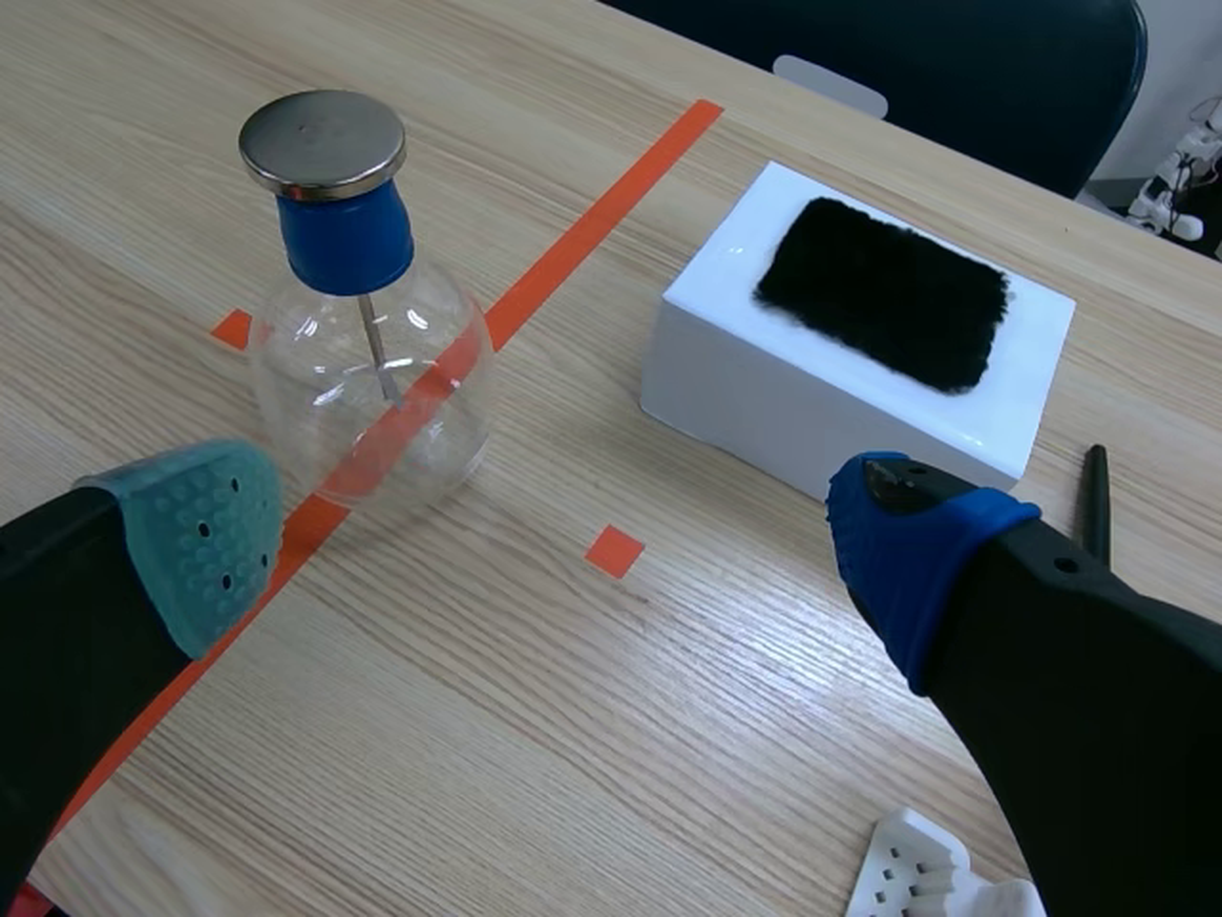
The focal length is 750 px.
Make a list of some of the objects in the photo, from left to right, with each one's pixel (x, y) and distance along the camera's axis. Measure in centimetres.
1. clear glass bottle: [371, 363]; 25.8 cm
2. white box: [732, 373]; 31.8 cm
3. black fur pad: [923, 310]; 31.2 cm
4. dark blue chair: [1033, 90]; 53.5 cm
5. white plastic part: [1152, 214]; 146.8 cm

